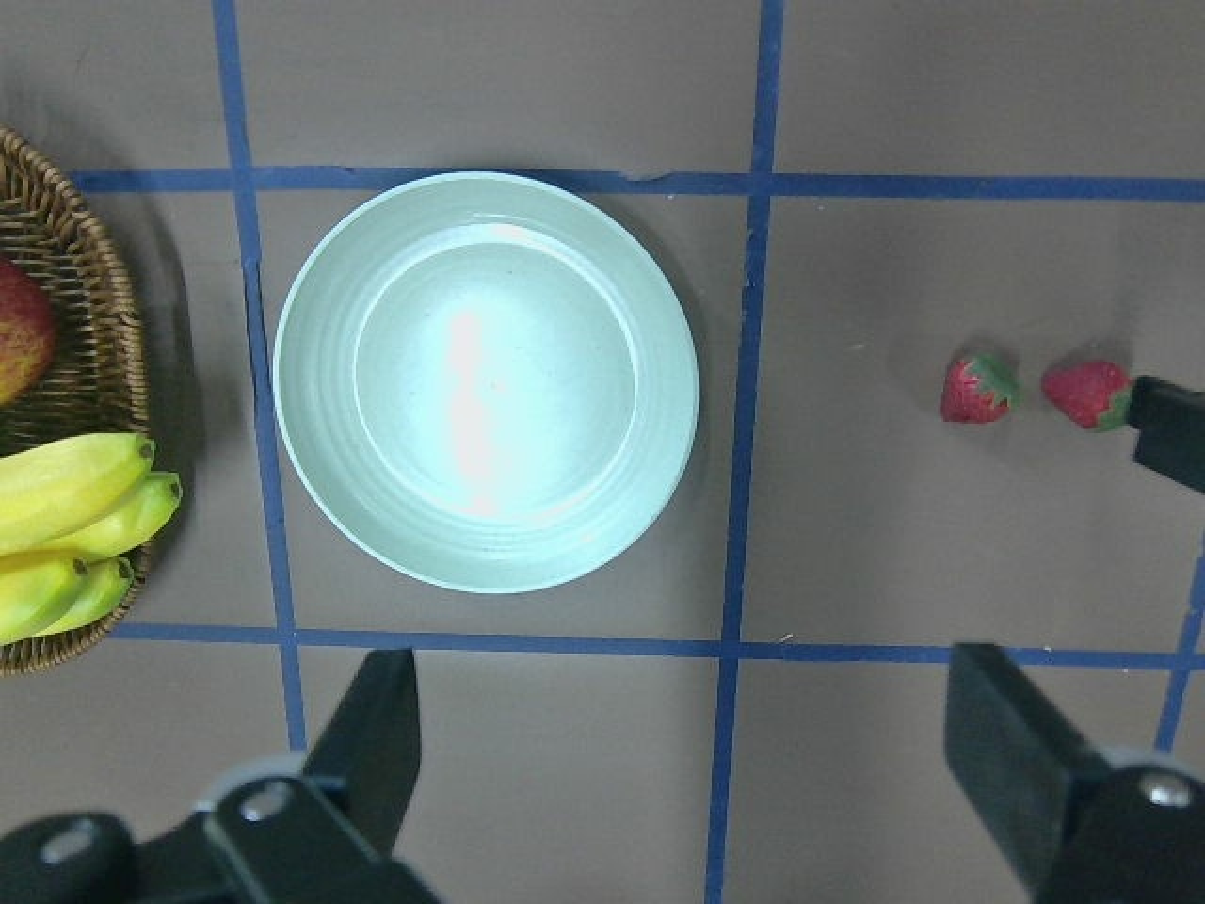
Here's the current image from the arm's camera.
I'd like to know the width of the pale mint plate seen at column 486, row 371. (Unit: m) Round it.
About 0.20 metres.
